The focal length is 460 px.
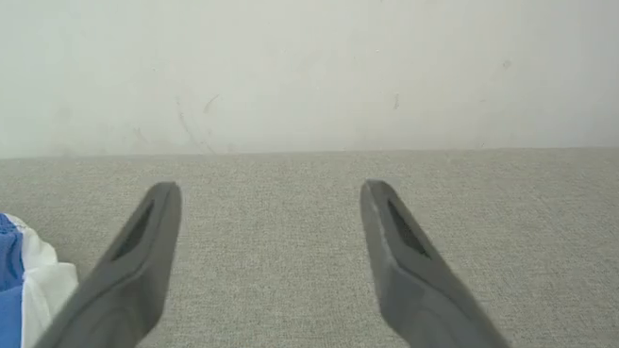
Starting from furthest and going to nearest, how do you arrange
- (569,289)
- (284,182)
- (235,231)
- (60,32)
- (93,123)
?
(93,123) → (60,32) → (284,182) → (235,231) → (569,289)

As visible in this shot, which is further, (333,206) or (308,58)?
(308,58)

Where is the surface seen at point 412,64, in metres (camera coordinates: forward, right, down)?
(0.534, 0.117, -0.125)

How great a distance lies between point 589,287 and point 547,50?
0.336 m

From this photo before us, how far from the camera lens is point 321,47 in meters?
0.515

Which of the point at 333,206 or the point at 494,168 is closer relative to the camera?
the point at 333,206

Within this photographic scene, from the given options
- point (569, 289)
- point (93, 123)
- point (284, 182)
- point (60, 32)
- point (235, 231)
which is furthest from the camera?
point (93, 123)

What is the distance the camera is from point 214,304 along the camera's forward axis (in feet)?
0.899

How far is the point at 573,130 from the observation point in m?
0.598

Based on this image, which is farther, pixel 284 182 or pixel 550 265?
pixel 284 182

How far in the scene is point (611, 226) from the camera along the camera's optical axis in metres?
0.345

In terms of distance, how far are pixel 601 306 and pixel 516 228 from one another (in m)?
0.074

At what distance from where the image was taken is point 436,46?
523 millimetres

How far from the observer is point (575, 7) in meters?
0.505

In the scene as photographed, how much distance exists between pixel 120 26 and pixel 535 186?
43.8 cm

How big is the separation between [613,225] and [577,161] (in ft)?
0.354

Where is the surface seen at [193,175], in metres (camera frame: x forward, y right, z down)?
(0.402, -0.101, 0.002)

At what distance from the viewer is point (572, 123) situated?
0.592 m

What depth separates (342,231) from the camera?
330 millimetres

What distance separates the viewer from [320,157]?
435 millimetres

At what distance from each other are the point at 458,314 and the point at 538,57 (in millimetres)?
547

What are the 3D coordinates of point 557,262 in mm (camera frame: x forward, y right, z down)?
(309, 157, 56)

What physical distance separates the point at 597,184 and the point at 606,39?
229 millimetres
